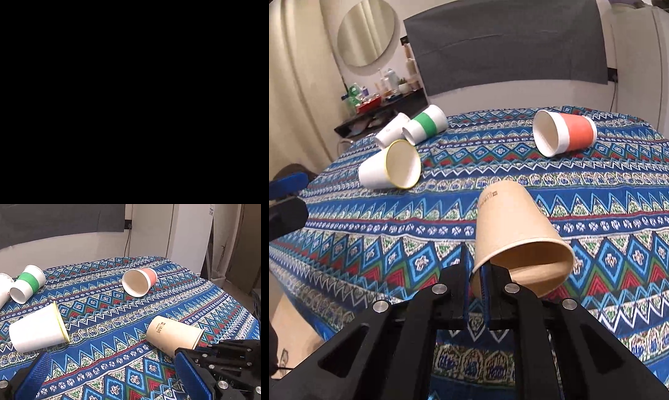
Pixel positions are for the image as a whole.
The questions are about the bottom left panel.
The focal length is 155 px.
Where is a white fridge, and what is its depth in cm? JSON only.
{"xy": [173, 223], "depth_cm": 82.7}
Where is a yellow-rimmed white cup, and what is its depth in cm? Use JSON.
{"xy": [38, 331], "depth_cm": 21.2}
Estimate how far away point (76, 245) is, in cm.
112.0
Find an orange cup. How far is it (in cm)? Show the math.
Location: (139, 282)
Edges: (138, 269), (141, 297)
Size in the image = √((141 − 138)² + (297 − 269)²) = 28 px
Physical size ≈ 7.3 cm
Depth = focal length × physical size / size in the image = 155 × 7.3 / 28 = 40.4 cm
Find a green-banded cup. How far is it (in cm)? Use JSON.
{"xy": [28, 287], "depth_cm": 33.6}
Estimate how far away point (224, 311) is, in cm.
37.8
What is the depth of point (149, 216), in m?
0.997
